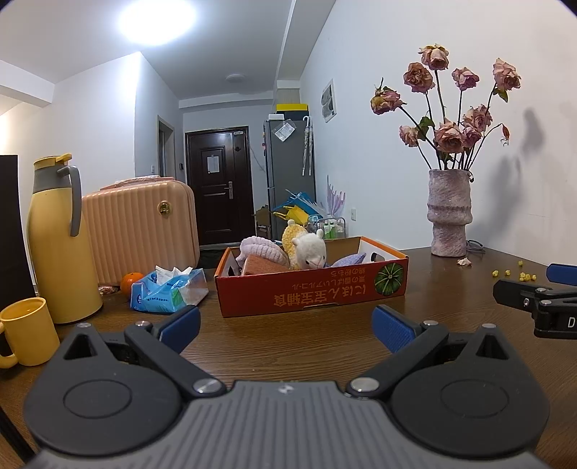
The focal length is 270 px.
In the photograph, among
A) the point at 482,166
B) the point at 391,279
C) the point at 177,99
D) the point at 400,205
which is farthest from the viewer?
the point at 177,99

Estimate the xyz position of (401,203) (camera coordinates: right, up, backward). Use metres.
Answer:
(0.598, 0.196, -1.320)

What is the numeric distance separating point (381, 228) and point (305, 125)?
78.72 inches

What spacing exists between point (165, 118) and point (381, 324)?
420.6cm

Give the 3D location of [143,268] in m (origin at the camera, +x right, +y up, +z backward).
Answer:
(-0.327, -0.064, -0.551)

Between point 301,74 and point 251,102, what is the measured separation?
4.590ft

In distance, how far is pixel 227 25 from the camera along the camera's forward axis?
6.805ft

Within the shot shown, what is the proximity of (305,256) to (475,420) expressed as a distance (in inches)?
15.15

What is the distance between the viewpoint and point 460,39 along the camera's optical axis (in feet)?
2.019

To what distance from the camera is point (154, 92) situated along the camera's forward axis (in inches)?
113.44

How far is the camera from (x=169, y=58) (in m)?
2.554

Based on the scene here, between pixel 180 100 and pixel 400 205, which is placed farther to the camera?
pixel 180 100

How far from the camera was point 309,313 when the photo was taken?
16.59 inches

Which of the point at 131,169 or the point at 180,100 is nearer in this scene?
the point at 131,169

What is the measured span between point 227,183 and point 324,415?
4.941 m

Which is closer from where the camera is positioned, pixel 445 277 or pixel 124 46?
pixel 445 277

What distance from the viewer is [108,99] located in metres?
2.210

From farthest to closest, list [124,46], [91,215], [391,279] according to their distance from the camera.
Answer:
[124,46]
[91,215]
[391,279]

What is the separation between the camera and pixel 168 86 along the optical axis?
3372 mm

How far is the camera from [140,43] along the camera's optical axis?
2.030 metres

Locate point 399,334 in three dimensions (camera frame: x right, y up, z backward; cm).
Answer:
(4.9, -4.1, -10.7)

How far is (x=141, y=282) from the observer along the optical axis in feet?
1.467

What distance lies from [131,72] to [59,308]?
9.955ft
